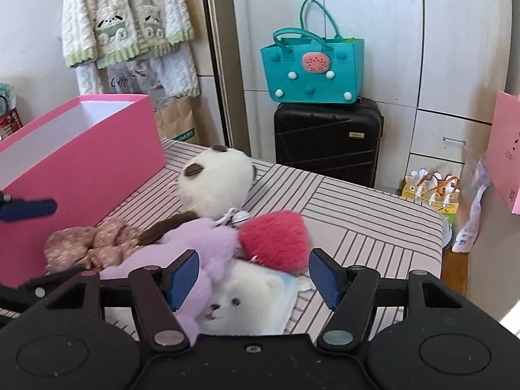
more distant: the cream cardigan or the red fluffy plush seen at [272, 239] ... The cream cardigan
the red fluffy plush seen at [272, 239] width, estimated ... 51 millimeters
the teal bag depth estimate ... 757 millimeters
